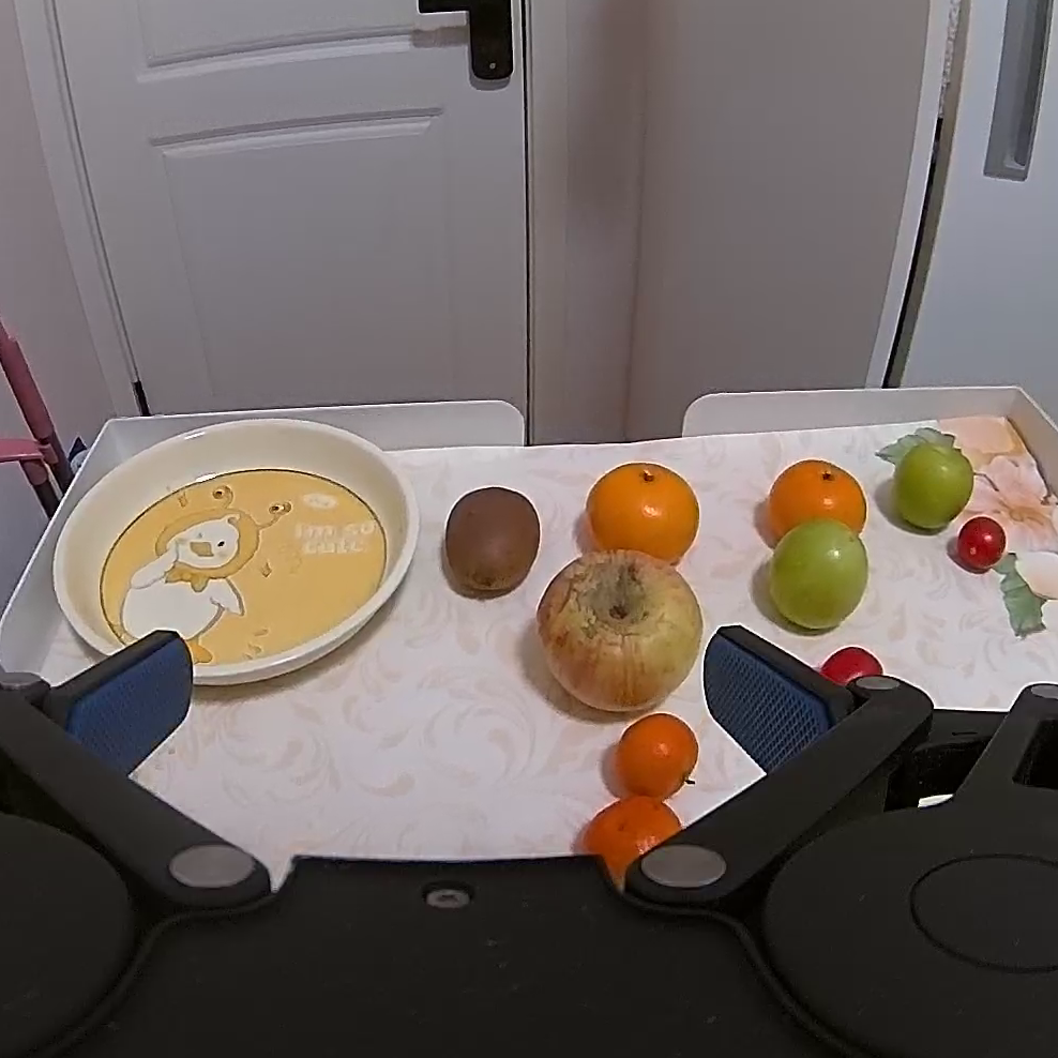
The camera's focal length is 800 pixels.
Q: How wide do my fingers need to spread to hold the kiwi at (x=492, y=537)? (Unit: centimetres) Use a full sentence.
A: From the image, the width of the kiwi at (x=492, y=537) is estimated at 5.0 centimetres.
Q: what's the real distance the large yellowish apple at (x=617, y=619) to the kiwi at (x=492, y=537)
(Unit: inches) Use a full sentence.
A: Taking depth into account, the large yellowish apple at (x=617, y=619) and the kiwi at (x=492, y=537) are 4.0 inches apart.
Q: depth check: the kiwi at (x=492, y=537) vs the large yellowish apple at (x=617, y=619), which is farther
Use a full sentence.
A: For the kiwi at (x=492, y=537) versus the large yellowish apple at (x=617, y=619), the deeper object is the kiwi.
